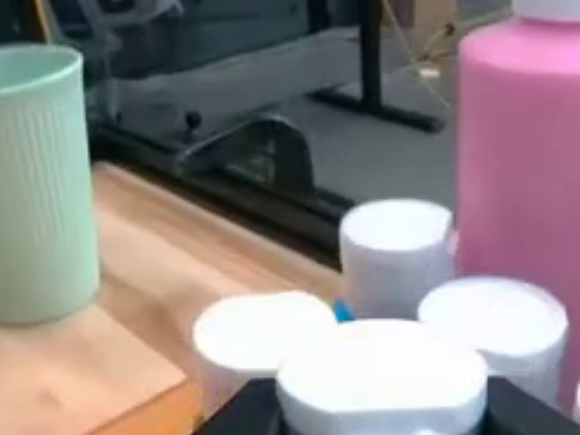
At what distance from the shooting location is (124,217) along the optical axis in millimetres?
439

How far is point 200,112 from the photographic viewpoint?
3419 mm

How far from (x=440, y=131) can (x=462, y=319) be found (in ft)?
9.764

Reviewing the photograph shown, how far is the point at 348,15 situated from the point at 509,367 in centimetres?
455.5

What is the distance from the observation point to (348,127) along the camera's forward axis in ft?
10.448

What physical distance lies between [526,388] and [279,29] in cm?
430.4

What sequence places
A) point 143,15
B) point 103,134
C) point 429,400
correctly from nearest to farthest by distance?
1. point 429,400
2. point 103,134
3. point 143,15

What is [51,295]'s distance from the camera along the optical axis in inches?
13.34

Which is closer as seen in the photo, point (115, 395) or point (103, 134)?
point (115, 395)

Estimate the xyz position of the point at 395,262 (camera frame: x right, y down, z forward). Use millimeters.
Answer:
(23, 10, 163)

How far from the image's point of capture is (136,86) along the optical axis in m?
3.718

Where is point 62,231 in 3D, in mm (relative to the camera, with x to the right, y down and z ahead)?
(-97, 7, 332)

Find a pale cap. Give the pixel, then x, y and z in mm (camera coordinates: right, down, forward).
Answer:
[383,417], at (11, 24, 89)

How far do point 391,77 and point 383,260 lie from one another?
11.975ft

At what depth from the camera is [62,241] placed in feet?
1.096

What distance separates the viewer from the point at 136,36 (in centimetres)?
366.1

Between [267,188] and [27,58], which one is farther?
[267,188]

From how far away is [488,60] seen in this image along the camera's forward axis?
0.529 ft
